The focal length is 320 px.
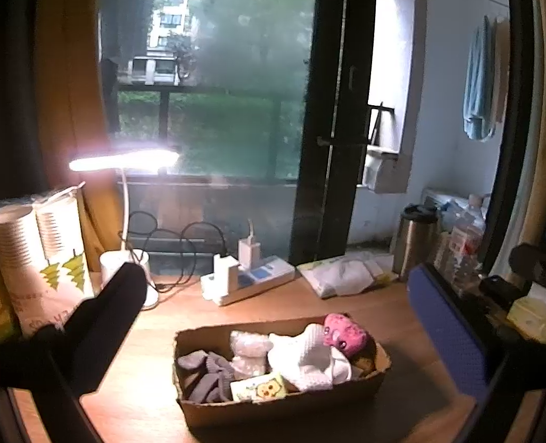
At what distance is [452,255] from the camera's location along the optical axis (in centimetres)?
58.8

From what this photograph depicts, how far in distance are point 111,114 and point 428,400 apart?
29.97 inches

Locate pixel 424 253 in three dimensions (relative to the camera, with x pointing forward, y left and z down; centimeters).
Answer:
(64.6, -33.6, 8.0)

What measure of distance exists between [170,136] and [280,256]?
0.424 meters

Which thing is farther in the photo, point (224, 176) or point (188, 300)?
point (224, 176)

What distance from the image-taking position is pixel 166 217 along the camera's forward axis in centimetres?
70.1

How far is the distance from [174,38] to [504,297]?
899mm

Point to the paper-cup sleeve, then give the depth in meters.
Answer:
(42, 256), 0.345 meters

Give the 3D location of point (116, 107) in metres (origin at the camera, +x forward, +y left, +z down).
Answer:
(0.566, 0.326, -0.227)

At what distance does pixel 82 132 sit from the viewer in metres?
0.432

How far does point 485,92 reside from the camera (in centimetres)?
136.6

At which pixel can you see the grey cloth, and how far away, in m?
[215,379], 0.359 m

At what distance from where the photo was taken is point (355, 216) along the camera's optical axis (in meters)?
2.472

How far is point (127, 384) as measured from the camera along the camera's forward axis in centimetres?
35.7

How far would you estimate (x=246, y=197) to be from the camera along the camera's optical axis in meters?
0.753

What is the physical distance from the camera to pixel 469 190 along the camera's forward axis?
228.5cm

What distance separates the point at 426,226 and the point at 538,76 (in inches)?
33.65

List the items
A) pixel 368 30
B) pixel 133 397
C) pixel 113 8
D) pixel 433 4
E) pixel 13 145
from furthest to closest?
pixel 433 4 → pixel 368 30 → pixel 113 8 → pixel 13 145 → pixel 133 397

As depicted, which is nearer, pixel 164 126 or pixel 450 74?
pixel 164 126
